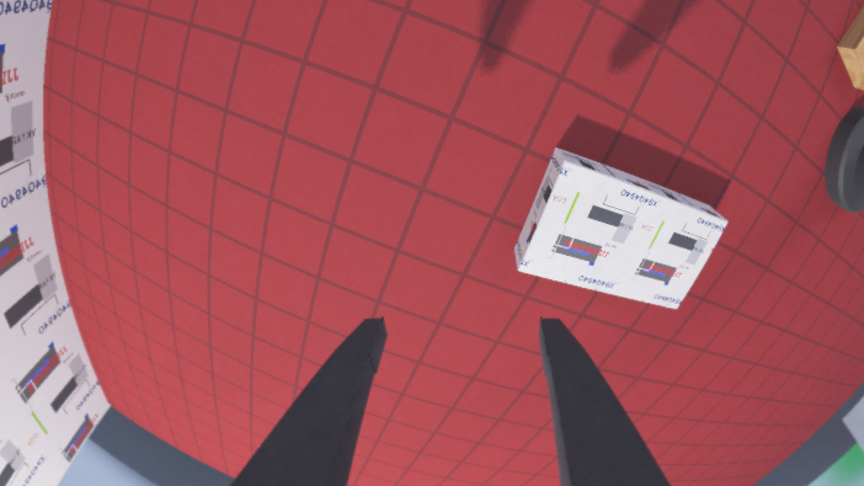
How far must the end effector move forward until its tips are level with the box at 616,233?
The box at 616,233: 85 mm.
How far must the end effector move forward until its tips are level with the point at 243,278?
The point at 243,278: 105 mm.
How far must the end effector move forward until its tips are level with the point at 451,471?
The point at 451,471: 103 mm.
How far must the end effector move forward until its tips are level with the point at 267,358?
The point at 267,358: 104 mm.
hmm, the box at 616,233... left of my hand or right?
It's right for the box at 616,233.
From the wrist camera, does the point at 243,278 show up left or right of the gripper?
Going by the photo, left.
